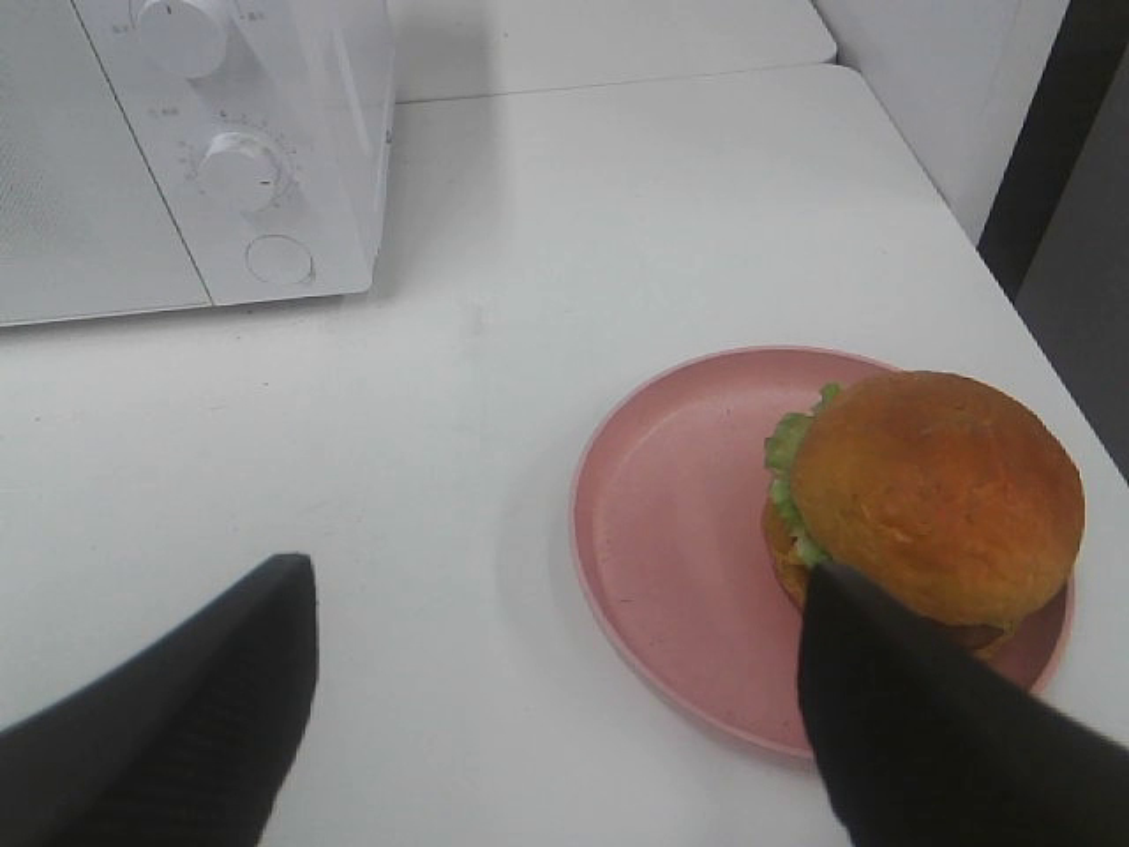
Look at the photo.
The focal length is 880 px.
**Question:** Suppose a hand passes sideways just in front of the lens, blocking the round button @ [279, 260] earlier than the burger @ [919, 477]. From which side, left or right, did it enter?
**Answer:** left

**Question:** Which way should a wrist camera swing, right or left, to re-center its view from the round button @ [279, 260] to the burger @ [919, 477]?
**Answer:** right

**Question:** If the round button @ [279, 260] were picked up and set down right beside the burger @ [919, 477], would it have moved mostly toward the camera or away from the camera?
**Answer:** toward the camera

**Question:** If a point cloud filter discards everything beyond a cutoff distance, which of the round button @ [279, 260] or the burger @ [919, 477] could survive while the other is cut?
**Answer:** the burger

